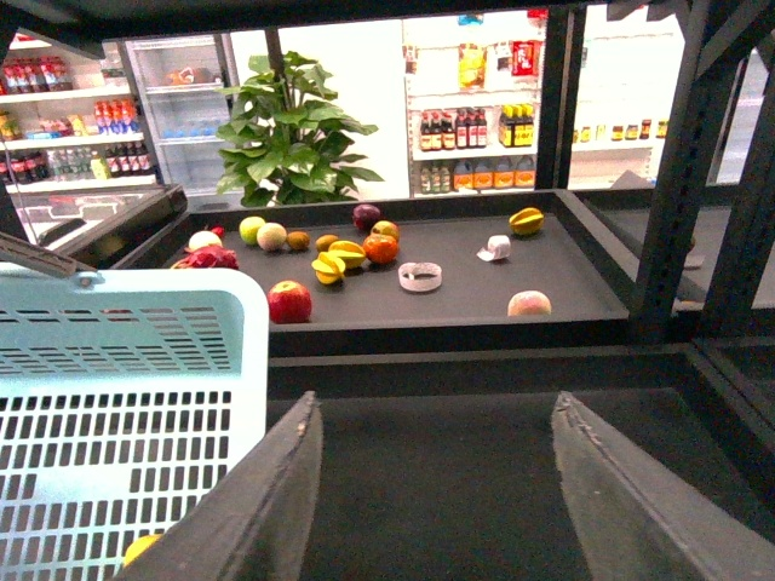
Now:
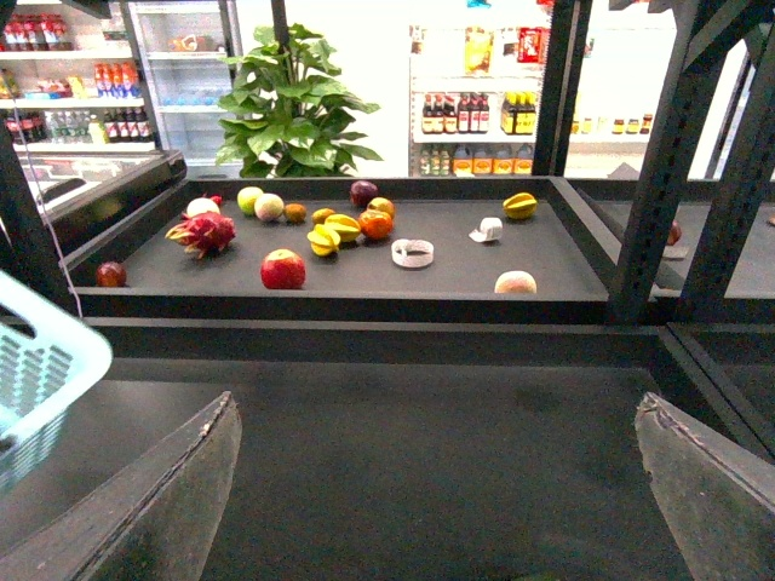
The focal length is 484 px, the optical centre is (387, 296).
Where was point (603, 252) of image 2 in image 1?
[618, 266]
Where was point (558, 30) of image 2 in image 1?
[553, 43]
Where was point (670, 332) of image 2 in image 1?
[696, 349]
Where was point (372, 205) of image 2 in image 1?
[376, 229]
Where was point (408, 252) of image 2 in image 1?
[415, 275]
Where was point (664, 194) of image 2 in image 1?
[682, 206]
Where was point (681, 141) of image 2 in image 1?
[697, 150]
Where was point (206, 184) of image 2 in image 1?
[207, 216]
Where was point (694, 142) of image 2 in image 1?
[711, 151]
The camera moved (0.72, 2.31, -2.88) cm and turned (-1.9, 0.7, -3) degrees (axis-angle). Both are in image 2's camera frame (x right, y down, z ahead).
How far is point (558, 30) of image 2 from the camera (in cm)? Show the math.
In image 1: (553, 43)
Lens distortion: small
Corrected for the turn = (553, 43) rotated by (1.9, -0.7, 3) degrees = (563, 32)
Shift in x = 563 − 558 = 5 px, too small to triangulate
Depth by eye ≈ 159.8 cm
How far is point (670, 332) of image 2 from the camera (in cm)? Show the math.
In image 1: (696, 349)
Lens distortion: small
Corrected for the turn = (696, 349) rotated by (1.9, -0.7, 3) degrees = (684, 348)
Shift in y = 348 − 332 = 16 px
Pixels from centre = 348 − 296 = 52 px
Depth = (focal length × move down − pixels from centre × move ahead) / shift = (484 × 2.31 − 52 × (-2.88)) / 16 = (1118.04 − (-149.76)) / 16 = 1267.8 / 16 = 79.2 cm
